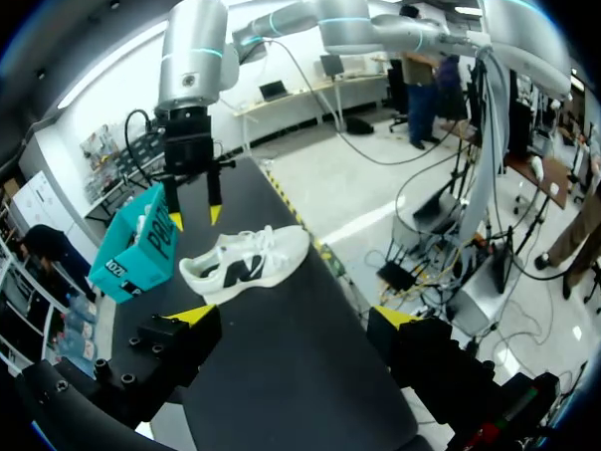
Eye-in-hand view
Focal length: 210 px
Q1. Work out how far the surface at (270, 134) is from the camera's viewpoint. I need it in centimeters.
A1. 327 centimeters.

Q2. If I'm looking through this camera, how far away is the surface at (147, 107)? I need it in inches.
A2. 81 inches.

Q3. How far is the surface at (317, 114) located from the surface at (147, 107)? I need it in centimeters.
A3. 281 centimeters.

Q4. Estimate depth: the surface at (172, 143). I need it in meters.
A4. 0.22 meters.

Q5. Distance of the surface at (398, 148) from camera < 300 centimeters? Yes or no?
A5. Yes.

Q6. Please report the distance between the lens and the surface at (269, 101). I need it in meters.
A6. 2.43 meters.

